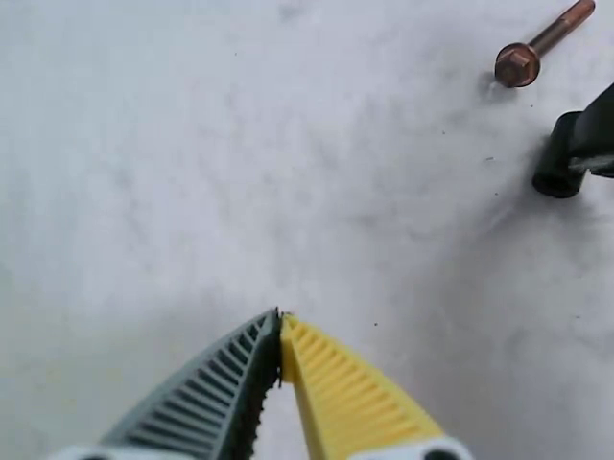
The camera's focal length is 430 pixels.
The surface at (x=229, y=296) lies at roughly 16.3 centimetres from the camera.
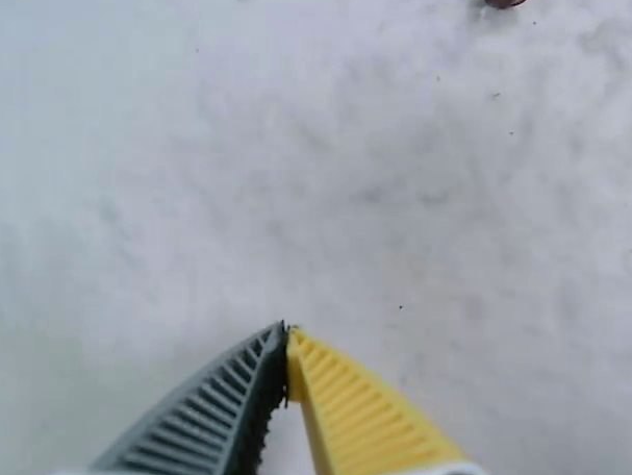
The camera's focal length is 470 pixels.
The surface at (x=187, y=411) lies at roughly 8.9 centimetres from the camera.
